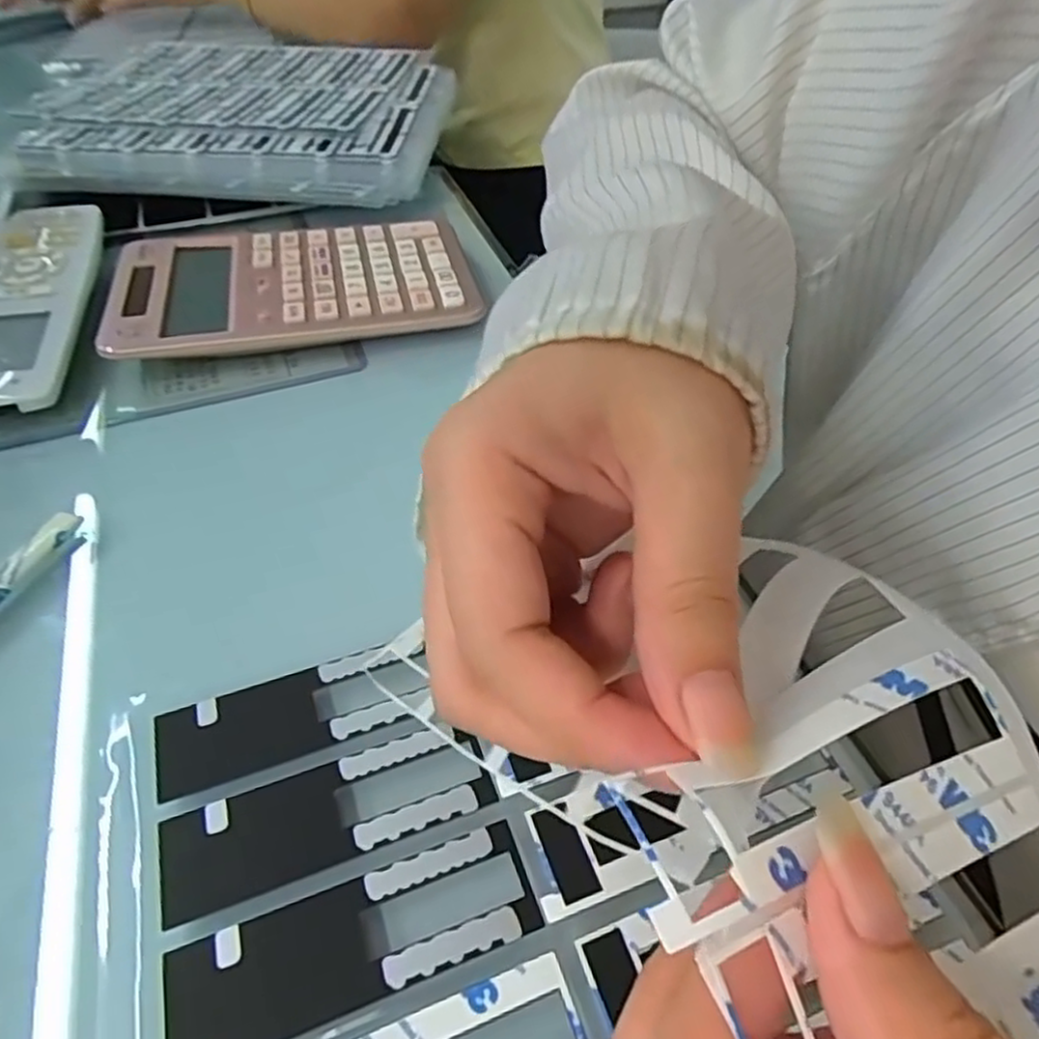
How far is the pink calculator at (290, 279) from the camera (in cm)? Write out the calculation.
Endpoints: (103, 311), (473, 272)
Actual size: about 19.2 cm
Size in pixels = sqrt((473 - 103)^2 + (311 - 272)^2) = 372 px
Focal length: about 700 px
Depth = focal length * actual size / size in pixels = 700 * 19.2 / 372 = 36.1 cm
